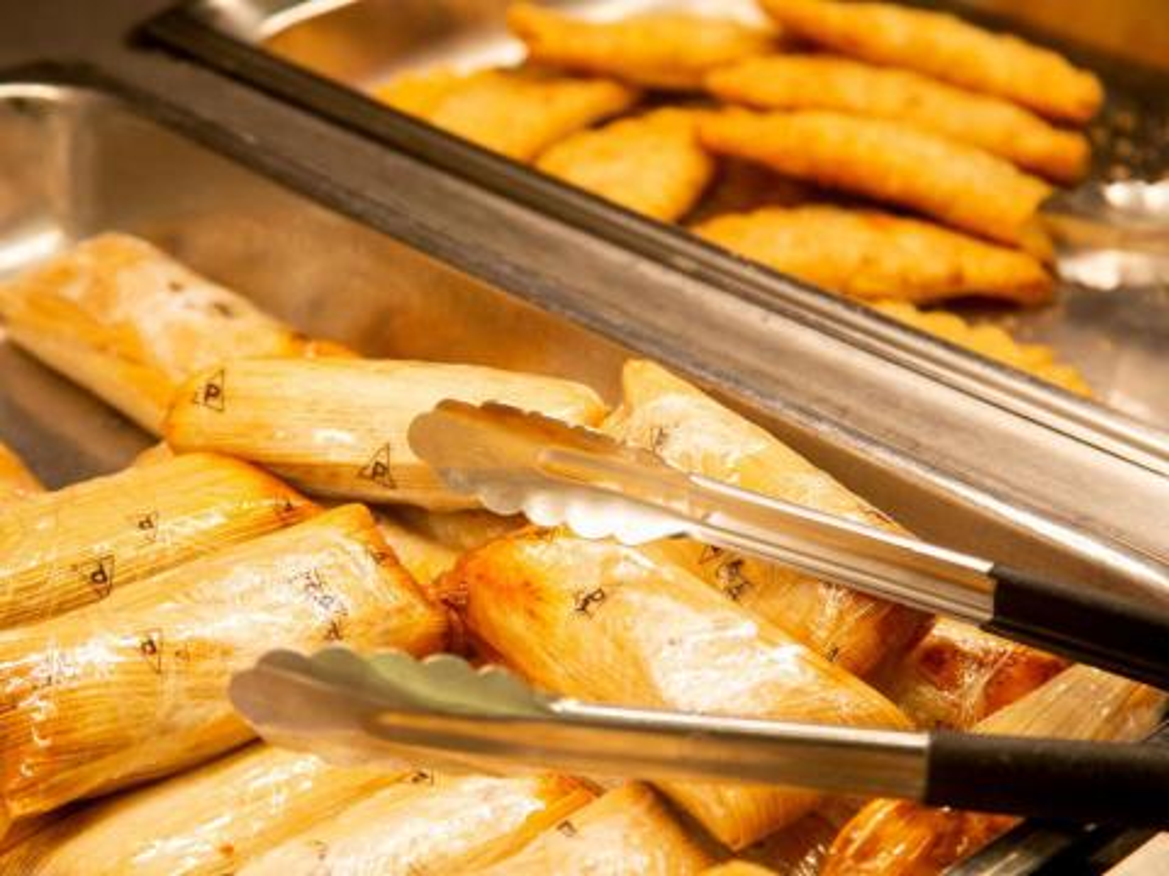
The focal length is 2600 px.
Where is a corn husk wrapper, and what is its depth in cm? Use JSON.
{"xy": [653, 653], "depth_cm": 62.9}
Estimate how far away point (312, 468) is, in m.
0.715
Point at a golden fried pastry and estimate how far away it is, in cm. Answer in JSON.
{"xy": [907, 105], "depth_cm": 93.4}
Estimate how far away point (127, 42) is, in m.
0.920
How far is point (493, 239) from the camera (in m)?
0.802
